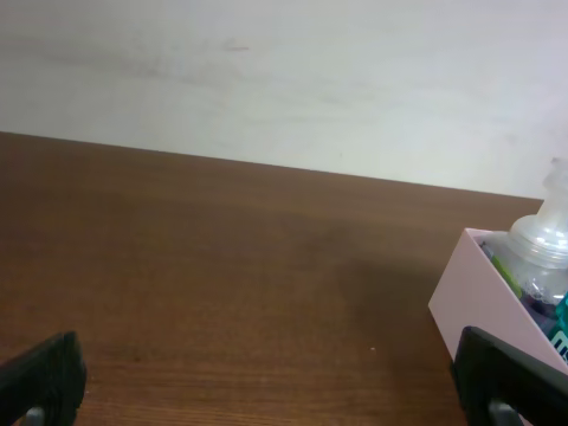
Teleop check — nudging the hand 290 millimetres forward, would it still be short of the white cap? Answer yes or no.
No
How far does the white cap sit to either side of the jaws, in mm?
Right 189 millimetres
